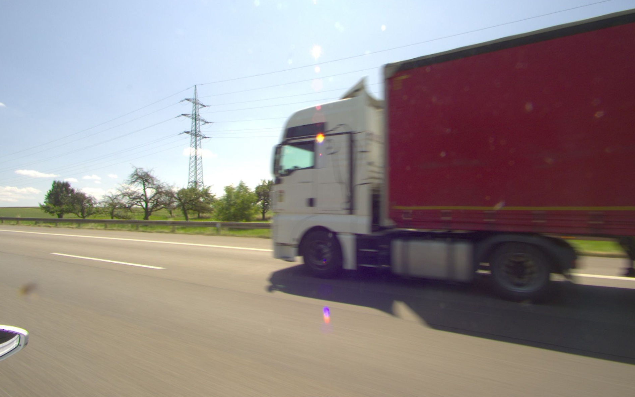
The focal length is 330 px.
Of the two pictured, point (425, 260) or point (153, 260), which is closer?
point (425, 260)

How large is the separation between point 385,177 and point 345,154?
973mm

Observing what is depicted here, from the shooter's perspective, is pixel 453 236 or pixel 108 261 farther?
pixel 108 261

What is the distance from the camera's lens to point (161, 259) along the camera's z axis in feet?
30.8

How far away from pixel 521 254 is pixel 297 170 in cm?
442

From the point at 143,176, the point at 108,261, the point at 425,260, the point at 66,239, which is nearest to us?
the point at 425,260

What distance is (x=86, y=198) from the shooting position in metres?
60.1

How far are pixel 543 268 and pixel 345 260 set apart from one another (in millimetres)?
3337

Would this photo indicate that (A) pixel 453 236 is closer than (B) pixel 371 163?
Yes

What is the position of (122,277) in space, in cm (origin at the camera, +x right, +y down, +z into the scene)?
(-415, 162, 701)

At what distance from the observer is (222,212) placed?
1510 inches

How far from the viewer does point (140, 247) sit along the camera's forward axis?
12.6 m

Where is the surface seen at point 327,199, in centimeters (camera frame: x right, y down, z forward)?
(22, 1, 687)

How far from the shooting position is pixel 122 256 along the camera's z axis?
10.00 m

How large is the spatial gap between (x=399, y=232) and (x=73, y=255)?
10039 mm

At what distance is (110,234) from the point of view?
733 inches

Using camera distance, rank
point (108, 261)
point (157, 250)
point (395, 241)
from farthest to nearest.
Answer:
point (157, 250)
point (108, 261)
point (395, 241)

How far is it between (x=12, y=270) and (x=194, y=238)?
8219 millimetres

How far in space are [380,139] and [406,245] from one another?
1.98 m

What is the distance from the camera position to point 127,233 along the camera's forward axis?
62.6 feet

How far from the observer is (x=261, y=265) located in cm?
842

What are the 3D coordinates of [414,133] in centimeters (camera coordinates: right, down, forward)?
(174, -113, 593)

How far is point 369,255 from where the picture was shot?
637cm
